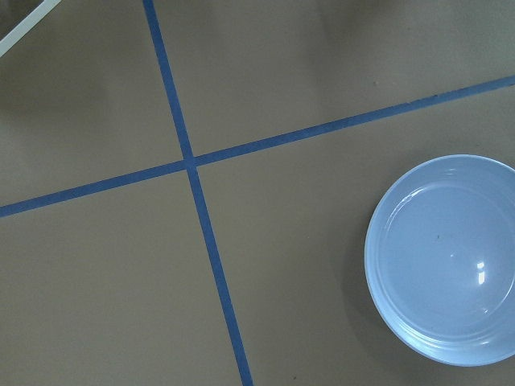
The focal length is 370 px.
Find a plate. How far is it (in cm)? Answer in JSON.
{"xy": [440, 241], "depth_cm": 37.7}
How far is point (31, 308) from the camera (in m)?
0.351
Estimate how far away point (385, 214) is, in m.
0.368
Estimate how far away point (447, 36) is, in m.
0.398
